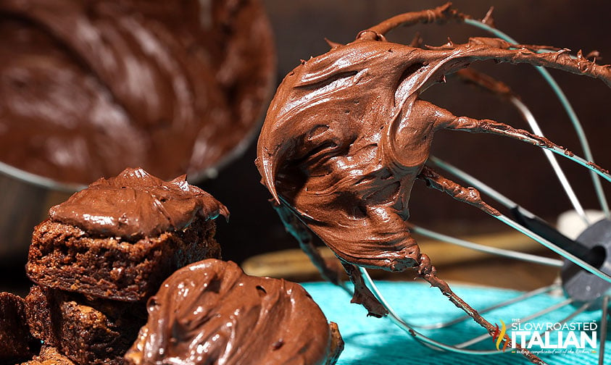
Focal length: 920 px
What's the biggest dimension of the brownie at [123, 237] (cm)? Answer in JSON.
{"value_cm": 5.0}
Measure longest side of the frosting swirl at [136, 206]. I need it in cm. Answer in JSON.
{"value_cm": 4.3}
